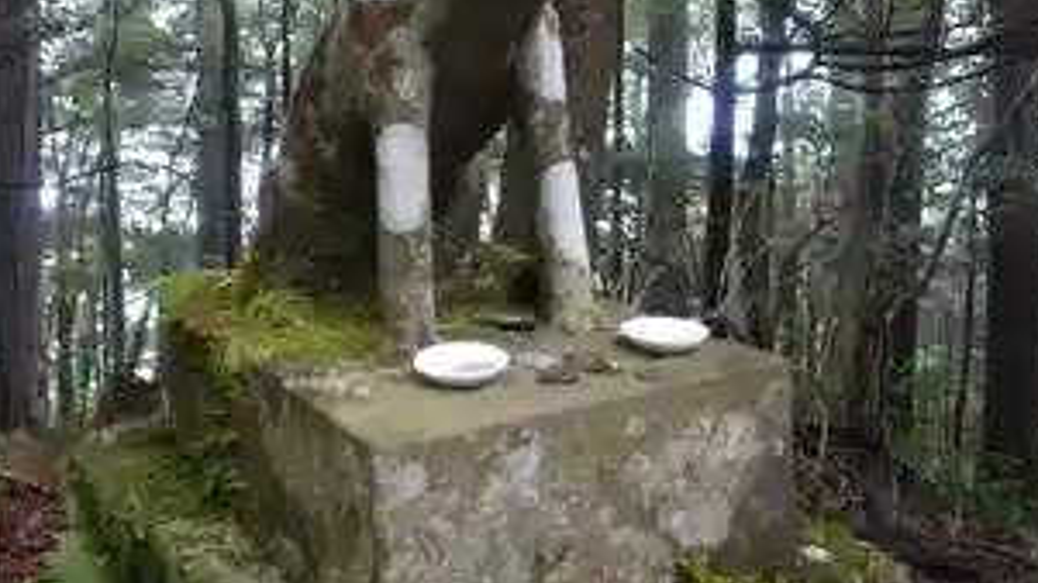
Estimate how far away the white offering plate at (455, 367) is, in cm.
198.9
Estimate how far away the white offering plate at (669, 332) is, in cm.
216.8
